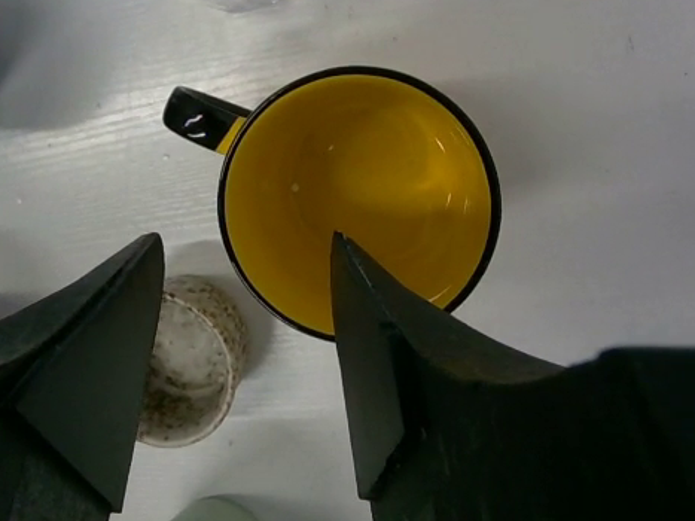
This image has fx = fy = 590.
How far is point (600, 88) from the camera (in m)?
0.240
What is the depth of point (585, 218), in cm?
24.6
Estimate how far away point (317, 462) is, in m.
0.285
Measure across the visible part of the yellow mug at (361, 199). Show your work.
Physical span ≈ 8.7 cm
Edges: (220, 217), (497, 182)
Span in pixels = √((497 − 220)² + (217 − 182)²) = 279 px
